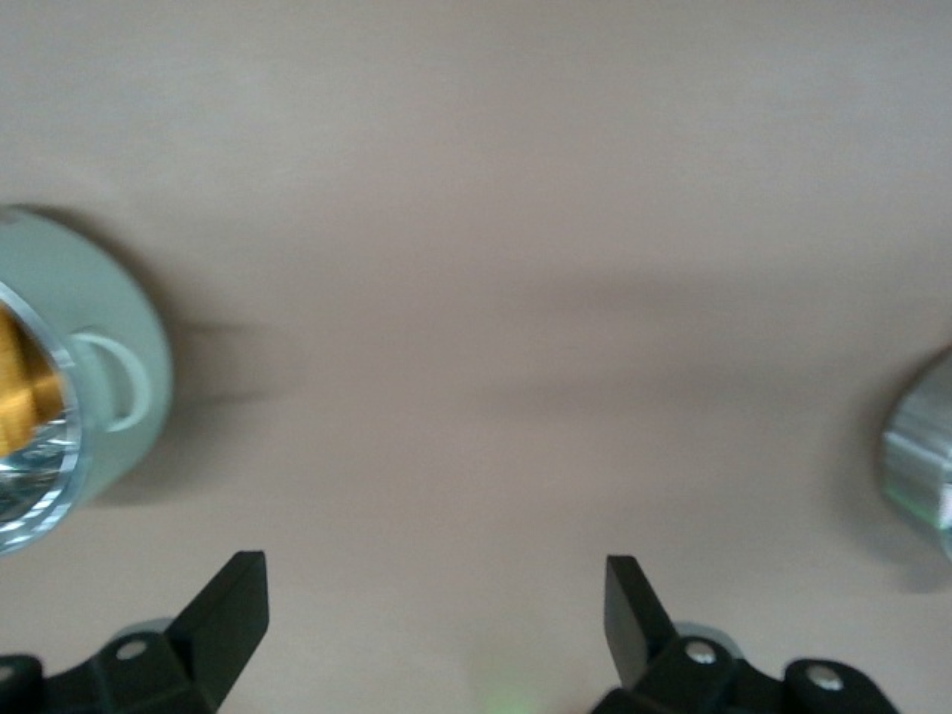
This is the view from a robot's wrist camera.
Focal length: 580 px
planar gripper move to the pot near column 107, row 372: left 248 mm, then up 23 mm
end effector approach offset of the corn near column 27, row 394: 277 mm
the corn near column 27, row 394 sideways correction: left 332 mm
fingers to the pot near column 107, row 372 forward along the approach axis: 244 mm
